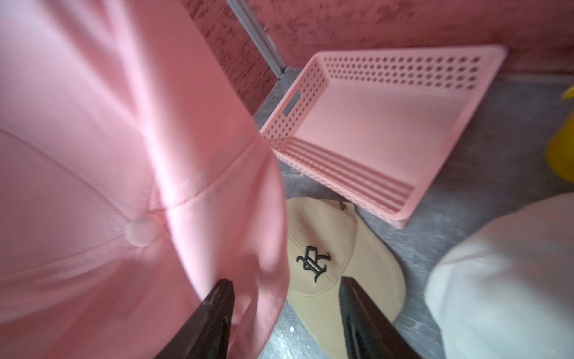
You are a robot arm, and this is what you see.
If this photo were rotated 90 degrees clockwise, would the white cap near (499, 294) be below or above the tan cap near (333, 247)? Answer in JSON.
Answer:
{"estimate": "below"}
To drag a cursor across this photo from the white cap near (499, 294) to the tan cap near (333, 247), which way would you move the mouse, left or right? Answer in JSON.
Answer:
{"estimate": "left"}
